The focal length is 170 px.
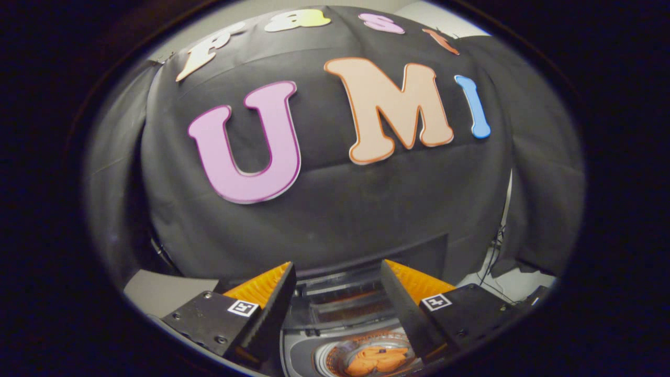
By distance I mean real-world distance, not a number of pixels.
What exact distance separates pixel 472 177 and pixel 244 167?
781 mm

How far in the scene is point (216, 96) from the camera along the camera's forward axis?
30.9cm

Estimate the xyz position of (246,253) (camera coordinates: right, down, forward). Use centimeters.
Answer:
(-28.5, 20.5, 44.3)

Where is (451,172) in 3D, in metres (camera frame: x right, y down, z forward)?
(0.389, -0.091, 0.498)

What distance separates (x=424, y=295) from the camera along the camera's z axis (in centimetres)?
7.7

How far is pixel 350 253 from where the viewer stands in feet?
1.652

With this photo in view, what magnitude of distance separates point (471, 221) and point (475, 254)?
29.5 centimetres

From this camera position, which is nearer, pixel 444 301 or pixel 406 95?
pixel 444 301

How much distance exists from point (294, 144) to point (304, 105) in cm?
11.9

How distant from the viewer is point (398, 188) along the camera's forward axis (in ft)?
1.563

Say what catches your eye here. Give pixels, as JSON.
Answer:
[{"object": "washing machine", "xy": [301, 355]}]

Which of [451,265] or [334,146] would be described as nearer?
[334,146]

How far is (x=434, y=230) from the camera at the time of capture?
54.2 centimetres

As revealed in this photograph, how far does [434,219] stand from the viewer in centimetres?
52.9

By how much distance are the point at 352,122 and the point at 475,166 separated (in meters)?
0.519

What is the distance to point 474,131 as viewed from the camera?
1.502 feet

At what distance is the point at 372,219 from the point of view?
0.487 meters

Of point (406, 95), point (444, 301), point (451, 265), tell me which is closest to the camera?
point (444, 301)
